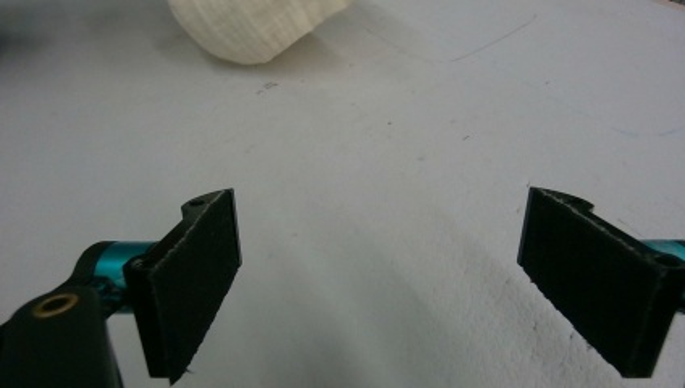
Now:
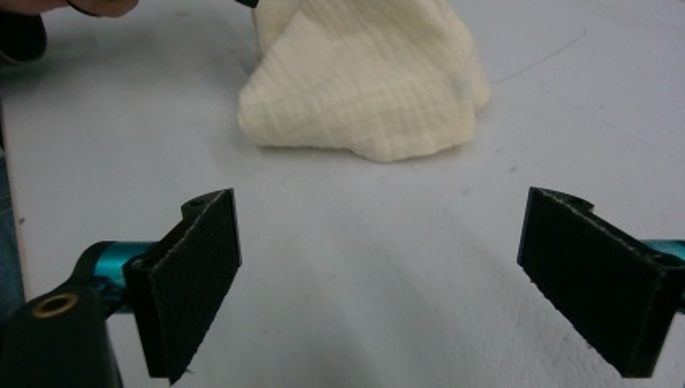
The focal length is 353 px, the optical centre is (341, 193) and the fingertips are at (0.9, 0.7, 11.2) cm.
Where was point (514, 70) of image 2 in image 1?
[470, 49]
